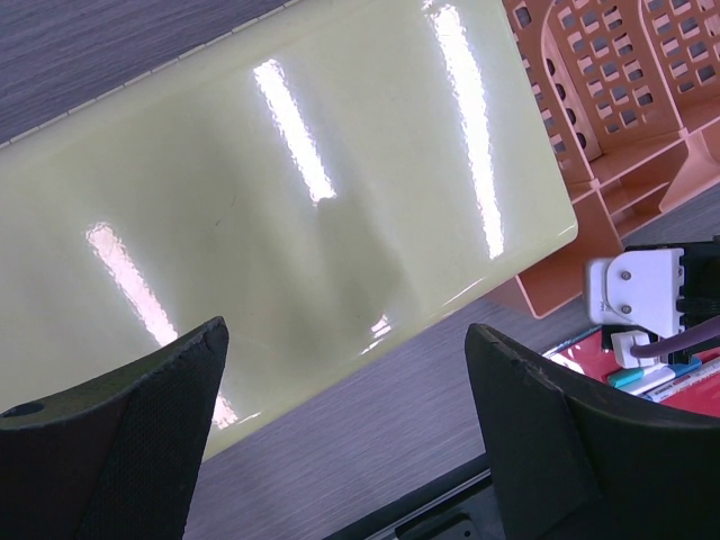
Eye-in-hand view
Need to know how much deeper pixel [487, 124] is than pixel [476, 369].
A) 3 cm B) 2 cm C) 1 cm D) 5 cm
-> D
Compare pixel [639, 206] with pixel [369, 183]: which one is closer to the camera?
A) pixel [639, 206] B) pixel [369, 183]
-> B
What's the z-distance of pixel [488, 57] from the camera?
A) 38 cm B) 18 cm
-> B
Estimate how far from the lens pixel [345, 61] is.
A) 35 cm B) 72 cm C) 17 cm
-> C
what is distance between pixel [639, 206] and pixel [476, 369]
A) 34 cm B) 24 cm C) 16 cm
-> A
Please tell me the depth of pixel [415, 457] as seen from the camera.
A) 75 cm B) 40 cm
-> B
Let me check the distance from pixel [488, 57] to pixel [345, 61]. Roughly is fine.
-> 6 cm
